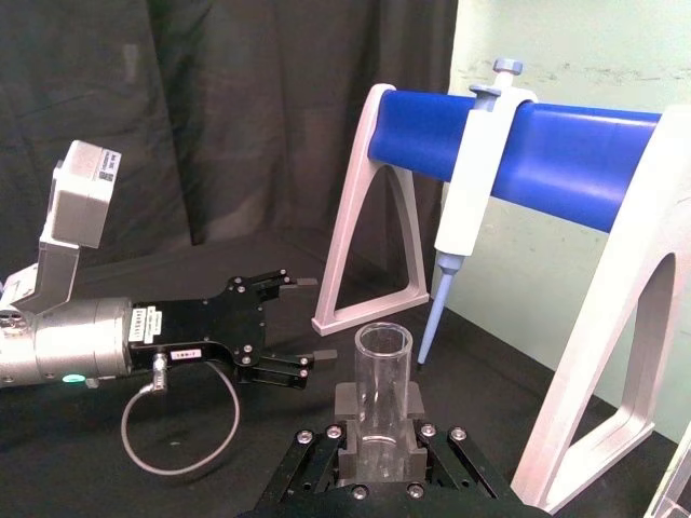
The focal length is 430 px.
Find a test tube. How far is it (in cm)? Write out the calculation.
Pixel: (382, 342)
Edge pixels: (357, 402), (406, 402)
Apparent span = 406 - 357 = 49 px
True span ~ 1.6 cm
Distance = focal length * true span / apparent span = 430 * 1.6 / 49 = 14.0 cm
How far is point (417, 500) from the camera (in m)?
0.100
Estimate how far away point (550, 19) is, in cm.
64.4
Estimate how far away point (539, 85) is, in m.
0.682
